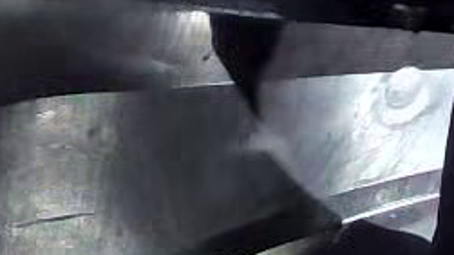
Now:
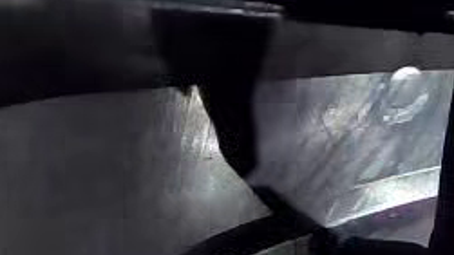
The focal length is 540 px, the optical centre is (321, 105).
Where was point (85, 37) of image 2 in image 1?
on the gripper
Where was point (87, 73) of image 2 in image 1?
on the gripper
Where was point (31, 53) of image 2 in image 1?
on the gripper
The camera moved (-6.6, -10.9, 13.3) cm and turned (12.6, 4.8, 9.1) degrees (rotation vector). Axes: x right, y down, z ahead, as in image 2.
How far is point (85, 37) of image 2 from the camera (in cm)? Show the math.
Match in image 1: it moves with the camera, so can't triangulate
Depth by eye ~ 6.4 cm
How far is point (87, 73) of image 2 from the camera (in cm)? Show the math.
Match in image 1: it moves with the camera, so can't triangulate
Depth by eye ~ 6.8 cm
